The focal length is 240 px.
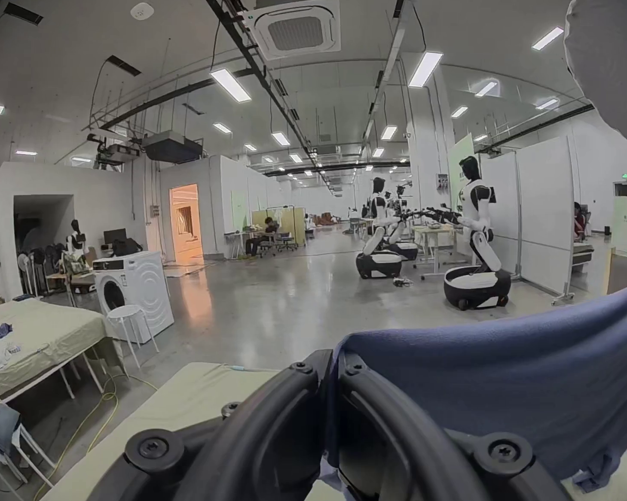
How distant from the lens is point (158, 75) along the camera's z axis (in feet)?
14.506

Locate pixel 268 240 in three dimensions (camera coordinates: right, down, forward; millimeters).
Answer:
(-1360, -294, 7280)

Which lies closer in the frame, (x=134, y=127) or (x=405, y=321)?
(x=405, y=321)

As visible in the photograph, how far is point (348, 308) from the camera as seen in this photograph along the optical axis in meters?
2.711

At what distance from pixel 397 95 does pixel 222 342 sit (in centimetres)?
741.4

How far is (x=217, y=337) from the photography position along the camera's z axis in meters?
2.182

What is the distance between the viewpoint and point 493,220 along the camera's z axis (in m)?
3.215

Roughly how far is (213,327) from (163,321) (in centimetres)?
57.6

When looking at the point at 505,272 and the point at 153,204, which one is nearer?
the point at 505,272

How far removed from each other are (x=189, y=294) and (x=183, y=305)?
0.577 m

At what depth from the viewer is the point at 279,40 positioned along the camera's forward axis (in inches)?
88.44

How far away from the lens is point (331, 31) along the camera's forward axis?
215.2cm

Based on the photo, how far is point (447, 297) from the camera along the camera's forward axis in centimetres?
233.8

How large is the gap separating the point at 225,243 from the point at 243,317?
474.0cm

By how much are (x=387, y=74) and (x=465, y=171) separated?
13.164 ft

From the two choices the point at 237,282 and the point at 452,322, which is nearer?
the point at 452,322

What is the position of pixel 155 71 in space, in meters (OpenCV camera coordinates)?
(-4.124, -4.472, 4.233)

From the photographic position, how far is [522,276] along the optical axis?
251.9cm

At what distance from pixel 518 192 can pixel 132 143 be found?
892.1 centimetres

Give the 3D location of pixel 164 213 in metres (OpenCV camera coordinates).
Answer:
(-4.877, -1.192, 7.036)

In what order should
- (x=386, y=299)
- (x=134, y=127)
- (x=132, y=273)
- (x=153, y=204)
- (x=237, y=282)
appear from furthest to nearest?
(x=153, y=204) → (x=134, y=127) → (x=237, y=282) → (x=386, y=299) → (x=132, y=273)

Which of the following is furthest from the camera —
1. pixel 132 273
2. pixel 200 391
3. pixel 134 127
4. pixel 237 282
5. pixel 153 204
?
pixel 153 204

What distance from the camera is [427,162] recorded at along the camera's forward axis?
17.583 feet
